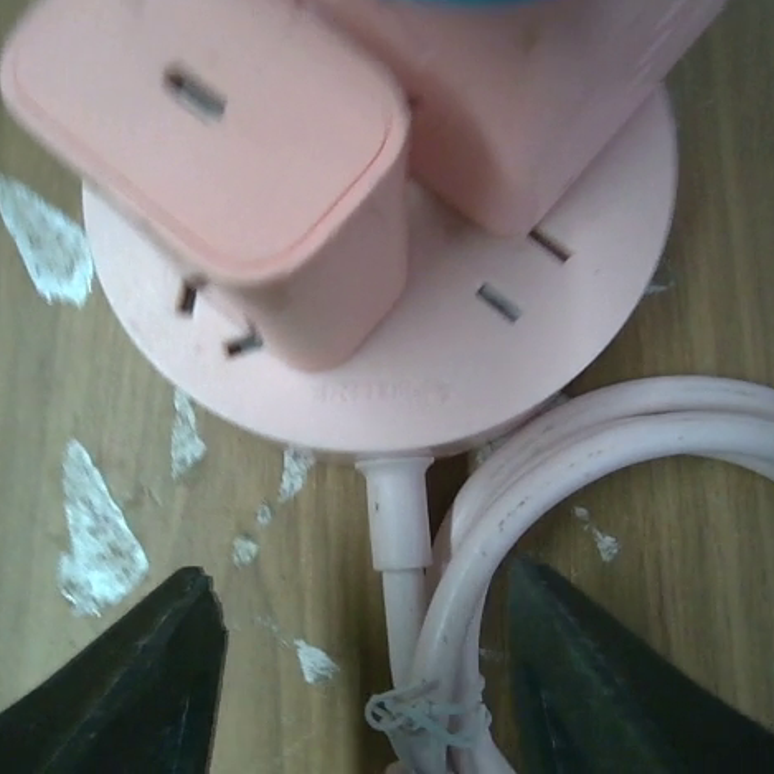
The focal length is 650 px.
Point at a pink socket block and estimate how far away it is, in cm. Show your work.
Location: (225, 117)
Endpoints: (143, 229), (341, 31)
Size in pixels = √((341 − 143)² + (229 − 31)²) = 280 px
True size ≈ 2.8 cm
Depth = focal length × true size ÷ size in pixels = 650 × 2.8 ÷ 280 = 6.5 cm
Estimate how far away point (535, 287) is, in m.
0.102
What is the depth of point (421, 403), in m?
0.100
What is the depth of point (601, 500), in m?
0.123
